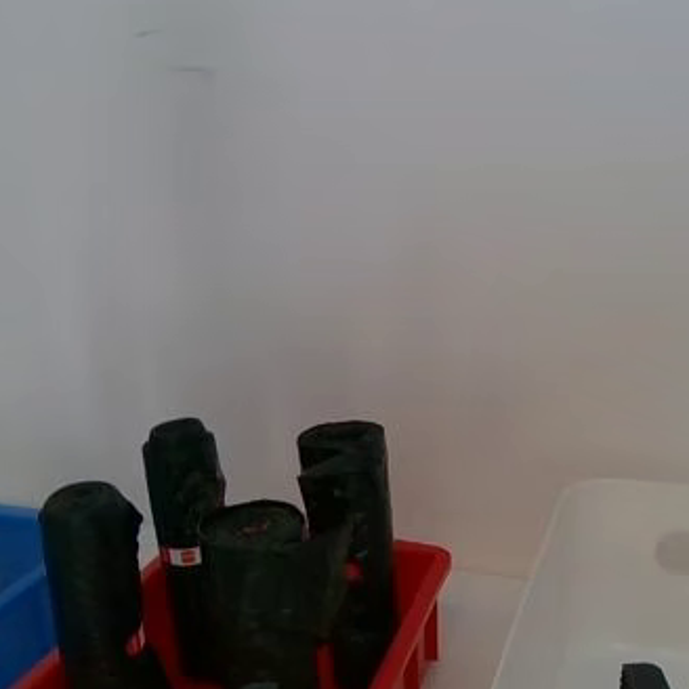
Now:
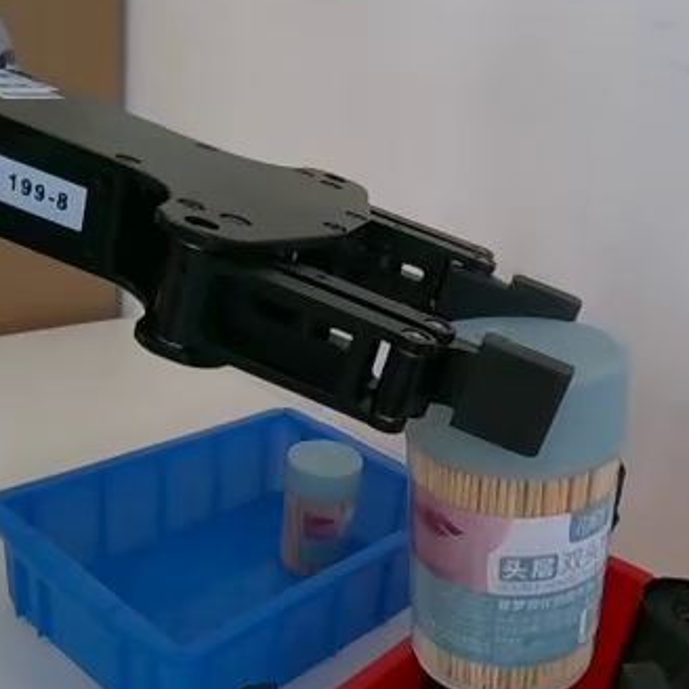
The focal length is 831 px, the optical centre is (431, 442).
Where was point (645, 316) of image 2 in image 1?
[226, 300]
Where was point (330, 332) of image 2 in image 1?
moved
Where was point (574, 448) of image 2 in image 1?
moved
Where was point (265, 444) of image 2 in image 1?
out of view
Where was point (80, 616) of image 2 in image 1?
out of view
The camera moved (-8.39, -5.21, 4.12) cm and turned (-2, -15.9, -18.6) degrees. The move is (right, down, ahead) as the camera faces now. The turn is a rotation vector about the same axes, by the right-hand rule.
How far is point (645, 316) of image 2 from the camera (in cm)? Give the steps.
In image 1: (226, 300)
Lens distortion: small
Without the rotation = (226, 300) rotated by (2, 15.9, 18.6) degrees = (516, 253)
Parallax in x = 516 - 645 = -129 px
Pixels from centre = 516 - 431 = 85 px
Depth = (focal length * move right - pixels from centre * move ahead) / parallax = (831 * (-8.39) - 85 * 4.12) / (-129) = (-6972.09 - 350.2) / (-129) = -7322.29 / (-129) = 56.8 cm
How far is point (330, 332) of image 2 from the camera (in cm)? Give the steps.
In image 1: it moved, so can't triangulate
Estimated depth: about 14.5 cm
